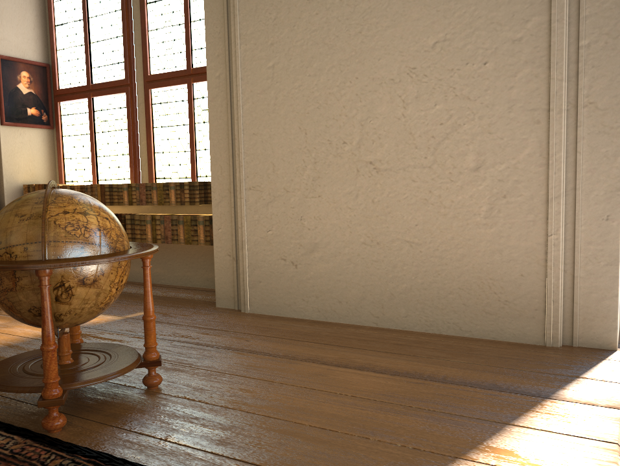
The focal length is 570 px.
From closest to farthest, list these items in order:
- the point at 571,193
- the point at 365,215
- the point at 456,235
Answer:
1. the point at 571,193
2. the point at 456,235
3. the point at 365,215

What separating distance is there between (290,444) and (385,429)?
559mm

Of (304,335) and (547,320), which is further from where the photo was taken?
(304,335)

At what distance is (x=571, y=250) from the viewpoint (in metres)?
4.69

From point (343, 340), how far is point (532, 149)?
224 cm

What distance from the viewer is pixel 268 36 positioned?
19.0 ft

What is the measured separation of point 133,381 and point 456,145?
127 inches

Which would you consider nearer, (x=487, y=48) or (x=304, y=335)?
(x=487, y=48)

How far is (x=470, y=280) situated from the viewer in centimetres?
502

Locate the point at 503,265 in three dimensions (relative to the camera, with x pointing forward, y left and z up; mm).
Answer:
(4875, -1631, -271)

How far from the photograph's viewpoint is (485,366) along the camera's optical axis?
14.0 feet

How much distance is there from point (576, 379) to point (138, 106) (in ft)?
21.5

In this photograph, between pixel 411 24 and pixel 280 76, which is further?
pixel 280 76

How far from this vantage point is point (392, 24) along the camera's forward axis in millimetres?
5165

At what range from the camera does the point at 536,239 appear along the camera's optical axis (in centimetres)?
473

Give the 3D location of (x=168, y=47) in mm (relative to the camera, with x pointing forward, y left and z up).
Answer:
(7724, 1909, 2487)

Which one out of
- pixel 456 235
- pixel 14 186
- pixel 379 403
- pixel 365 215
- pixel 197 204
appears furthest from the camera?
pixel 14 186

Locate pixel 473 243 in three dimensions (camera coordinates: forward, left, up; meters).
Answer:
(4.98, -1.41, -0.09)

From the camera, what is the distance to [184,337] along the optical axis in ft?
17.3

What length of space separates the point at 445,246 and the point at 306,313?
5.28 ft

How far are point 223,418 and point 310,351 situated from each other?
4.72 ft

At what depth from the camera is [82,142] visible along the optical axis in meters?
8.71

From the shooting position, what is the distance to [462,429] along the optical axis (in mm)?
3201
